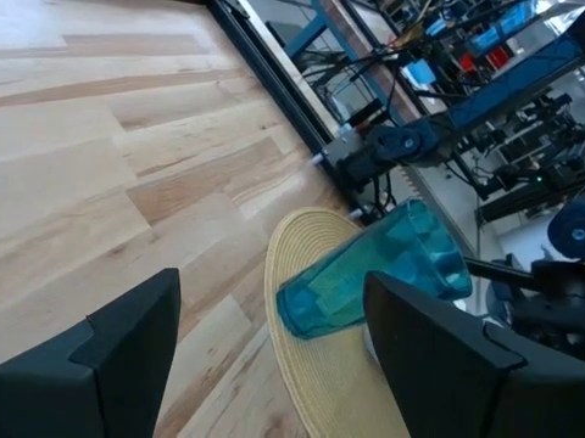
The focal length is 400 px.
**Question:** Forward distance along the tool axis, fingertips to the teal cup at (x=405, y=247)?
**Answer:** About 7.3 inches

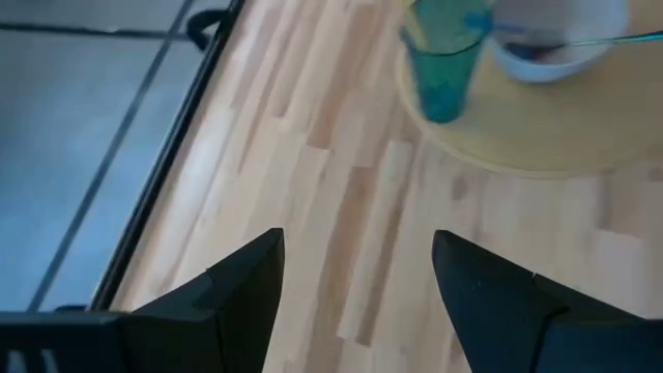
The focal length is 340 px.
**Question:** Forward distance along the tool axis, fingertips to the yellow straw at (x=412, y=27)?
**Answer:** About 12.2 inches

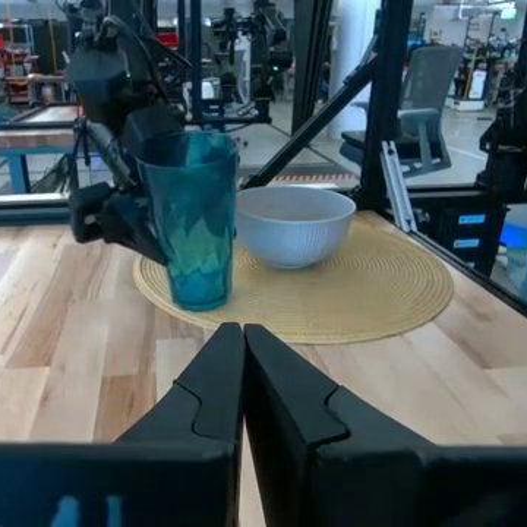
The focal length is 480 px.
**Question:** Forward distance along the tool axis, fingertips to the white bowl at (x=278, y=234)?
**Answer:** About 16.3 inches

